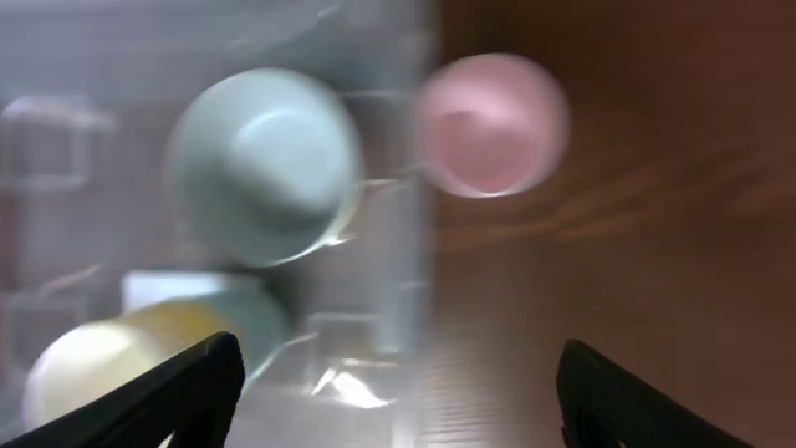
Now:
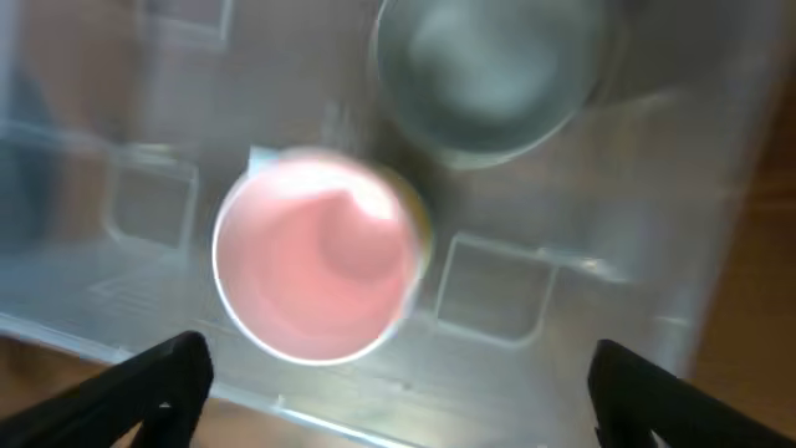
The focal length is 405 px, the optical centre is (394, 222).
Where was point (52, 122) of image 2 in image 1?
out of view
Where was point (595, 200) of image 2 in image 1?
[425, 262]
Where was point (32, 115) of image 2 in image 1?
out of view
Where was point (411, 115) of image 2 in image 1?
[236, 227]
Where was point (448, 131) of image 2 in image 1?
[275, 231]
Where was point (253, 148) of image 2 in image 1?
[126, 274]
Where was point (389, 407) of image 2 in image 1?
out of view
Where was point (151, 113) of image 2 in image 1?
[33, 260]
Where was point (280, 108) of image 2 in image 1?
[142, 234]
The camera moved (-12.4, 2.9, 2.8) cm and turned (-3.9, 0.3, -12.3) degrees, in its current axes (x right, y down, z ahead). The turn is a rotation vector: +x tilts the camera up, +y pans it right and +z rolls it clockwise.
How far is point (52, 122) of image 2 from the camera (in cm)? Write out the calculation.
Match in image 1: out of view, so can't triangulate
Estimated depth: about 34.0 cm
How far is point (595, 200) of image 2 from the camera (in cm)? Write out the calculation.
Match in image 1: (425, 262)
Lens distortion: small
With the camera's turn undone = (425, 262) rotated by (3.9, -0.3, 12.3) degrees = (416, 240)
Parallax in x = 416 - 595 = -179 px
Pixels from centre = 416 - 394 = 22 px
Depth = (focal length * move right - pixels from centre * move ahead) / parallax = (405 * (-12.4) - 22 * 2.8) / (-179) = (-5022 - 61.6) / (-179) = -5083.6 / (-179) = 28.4 cm
